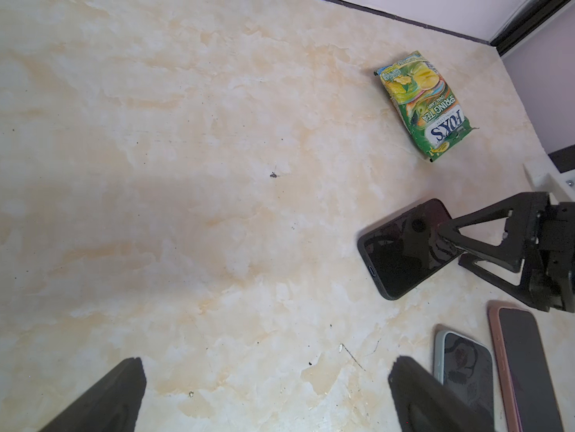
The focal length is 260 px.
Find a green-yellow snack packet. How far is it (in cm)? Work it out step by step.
Pixel: (424, 100)
Edges: (400, 60), (451, 147)
Span in the image = √((451 - 400)² + (147 - 60)²) = 101 px
True span ≈ 14.1 cm
Depth = focal length × true span / span in the image = 260 × 14.1 / 101 = 36.3 cm
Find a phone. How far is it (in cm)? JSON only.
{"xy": [403, 252], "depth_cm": 31.0}
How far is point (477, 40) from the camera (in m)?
0.58
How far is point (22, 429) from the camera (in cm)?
17.4
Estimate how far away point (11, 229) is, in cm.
20.4
